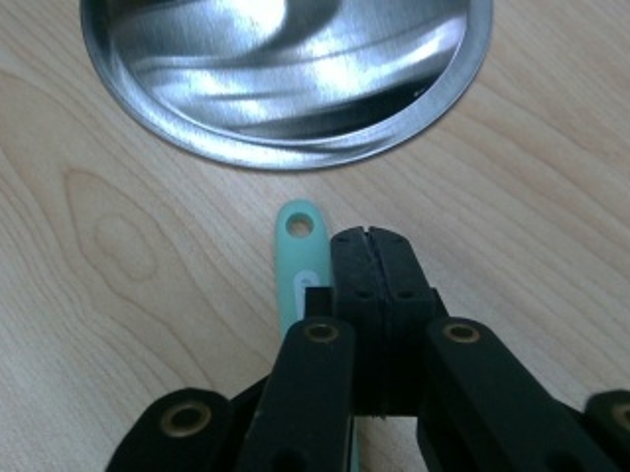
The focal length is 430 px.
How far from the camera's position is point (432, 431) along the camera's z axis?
0.069 metres

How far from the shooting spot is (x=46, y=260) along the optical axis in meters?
0.126

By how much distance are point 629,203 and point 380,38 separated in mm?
98

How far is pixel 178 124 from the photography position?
13.7cm

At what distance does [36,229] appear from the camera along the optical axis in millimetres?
129

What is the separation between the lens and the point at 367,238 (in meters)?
0.097

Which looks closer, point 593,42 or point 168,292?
point 168,292

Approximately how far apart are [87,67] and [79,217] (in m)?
0.054

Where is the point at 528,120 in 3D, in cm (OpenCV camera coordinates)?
(7.2, -3.9, 14.1)

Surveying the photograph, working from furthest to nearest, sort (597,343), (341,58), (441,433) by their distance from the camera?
1. (341,58)
2. (597,343)
3. (441,433)

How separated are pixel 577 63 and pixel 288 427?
16.1 centimetres

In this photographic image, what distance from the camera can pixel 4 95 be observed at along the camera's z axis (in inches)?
5.58

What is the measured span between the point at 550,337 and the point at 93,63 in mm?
167

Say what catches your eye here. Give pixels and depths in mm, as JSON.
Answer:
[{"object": "mint green handle", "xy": [296, 258], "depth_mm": 121}]

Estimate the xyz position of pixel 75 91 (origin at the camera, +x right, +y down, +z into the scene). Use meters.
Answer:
(-0.079, -0.048, 0.143)

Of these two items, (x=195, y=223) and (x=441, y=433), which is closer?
(x=441, y=433)

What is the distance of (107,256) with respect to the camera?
0.415ft

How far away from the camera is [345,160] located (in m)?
0.135
